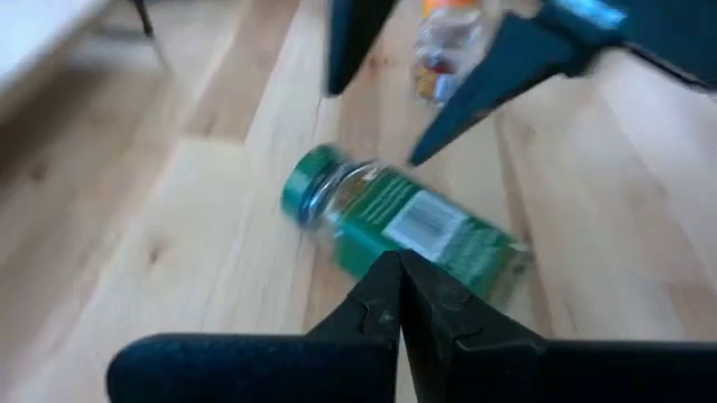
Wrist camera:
Compute the displacement from the fingertips to the green-capped jar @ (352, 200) in the end-effector frame. Left 0.5 in; up 0.2 in; forward 2.0 in.
do i go right to grab the orange-filled bottle? Yes.
how far forward along the tool axis is the orange-filled bottle relative to the finger tips Approx. 6.3 in.
How far should the fingers shift up or down, in the wrist frame, to be in line with the orange-filled bottle? Up 2.8 in.
